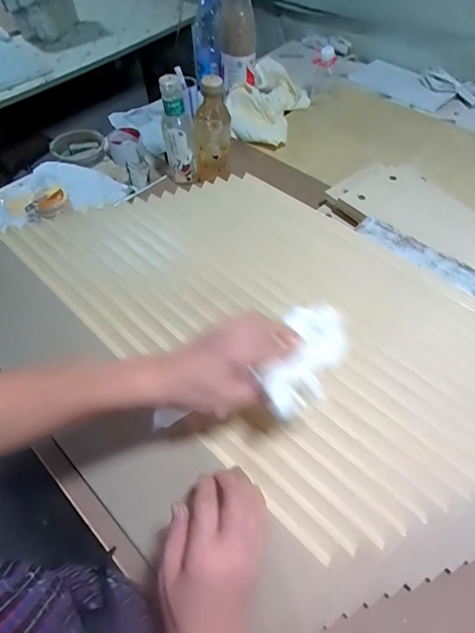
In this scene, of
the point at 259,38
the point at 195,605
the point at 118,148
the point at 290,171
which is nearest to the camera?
the point at 195,605

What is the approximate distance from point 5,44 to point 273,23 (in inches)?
37.26

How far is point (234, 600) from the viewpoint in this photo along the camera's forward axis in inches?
11.21

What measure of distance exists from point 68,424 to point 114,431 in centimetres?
13.6

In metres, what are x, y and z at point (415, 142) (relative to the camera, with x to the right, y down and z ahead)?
(0.422, -0.414, 0.869)

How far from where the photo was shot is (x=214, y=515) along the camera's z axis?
1.012 ft

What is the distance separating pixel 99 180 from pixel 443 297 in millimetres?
796

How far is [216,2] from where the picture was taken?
916 millimetres

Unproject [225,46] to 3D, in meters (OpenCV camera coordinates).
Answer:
(-0.030, -0.665, 0.900)

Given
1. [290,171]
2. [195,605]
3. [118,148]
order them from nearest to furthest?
[195,605], [290,171], [118,148]

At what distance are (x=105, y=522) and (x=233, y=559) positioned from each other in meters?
0.24

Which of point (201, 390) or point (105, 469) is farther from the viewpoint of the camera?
point (105, 469)

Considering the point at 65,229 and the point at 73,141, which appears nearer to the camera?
the point at 65,229

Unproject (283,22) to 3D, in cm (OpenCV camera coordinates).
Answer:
(17.1, -109.6, 136.6)

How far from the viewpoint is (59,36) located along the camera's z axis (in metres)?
1.33

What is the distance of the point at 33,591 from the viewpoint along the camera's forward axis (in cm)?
23.8

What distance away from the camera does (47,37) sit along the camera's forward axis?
133.7 centimetres

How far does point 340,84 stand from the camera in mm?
1041

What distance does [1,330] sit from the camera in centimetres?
71.0

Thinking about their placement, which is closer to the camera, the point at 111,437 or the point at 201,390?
the point at 201,390

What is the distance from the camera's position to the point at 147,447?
425 mm

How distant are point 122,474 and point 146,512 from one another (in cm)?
5.3

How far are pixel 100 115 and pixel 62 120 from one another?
6.49 inches
